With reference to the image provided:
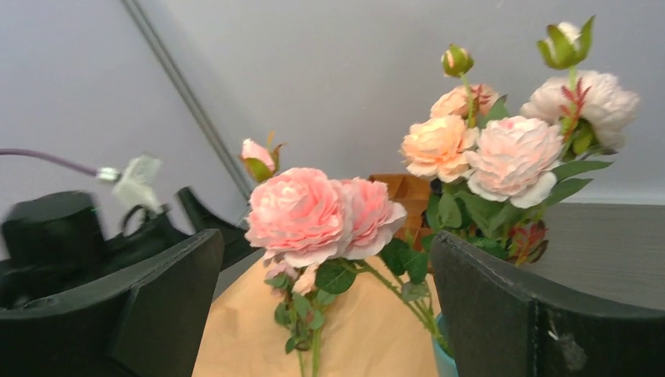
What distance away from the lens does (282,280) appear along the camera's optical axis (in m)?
0.710

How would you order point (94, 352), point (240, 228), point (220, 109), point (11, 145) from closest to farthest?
point (94, 352), point (240, 228), point (11, 145), point (220, 109)

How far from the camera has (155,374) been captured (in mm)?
93

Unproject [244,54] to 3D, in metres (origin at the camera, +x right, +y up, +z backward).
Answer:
(-0.200, 0.305, -0.823)

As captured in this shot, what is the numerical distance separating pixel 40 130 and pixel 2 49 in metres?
0.151

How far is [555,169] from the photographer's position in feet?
0.796

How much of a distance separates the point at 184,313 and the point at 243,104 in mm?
872

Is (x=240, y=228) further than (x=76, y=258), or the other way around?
(x=240, y=228)

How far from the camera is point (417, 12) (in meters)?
0.610

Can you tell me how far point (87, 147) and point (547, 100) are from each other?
861 mm

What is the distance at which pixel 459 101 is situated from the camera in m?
0.352

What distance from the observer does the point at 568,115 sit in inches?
9.85

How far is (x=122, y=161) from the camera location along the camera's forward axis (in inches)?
33.07

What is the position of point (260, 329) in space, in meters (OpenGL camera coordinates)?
(-0.141, -0.275, -0.700)

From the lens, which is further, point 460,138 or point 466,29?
point 466,29

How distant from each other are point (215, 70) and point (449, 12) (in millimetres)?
565

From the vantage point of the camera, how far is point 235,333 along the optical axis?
0.708 meters

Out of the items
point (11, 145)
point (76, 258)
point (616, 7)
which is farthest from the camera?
point (11, 145)

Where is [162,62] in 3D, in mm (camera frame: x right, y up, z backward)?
(-431, 321, -914)

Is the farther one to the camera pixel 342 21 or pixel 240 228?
pixel 342 21

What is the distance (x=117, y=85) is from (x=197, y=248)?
2.873 ft

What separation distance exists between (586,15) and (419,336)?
20.42 inches

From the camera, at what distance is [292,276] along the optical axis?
2.365ft
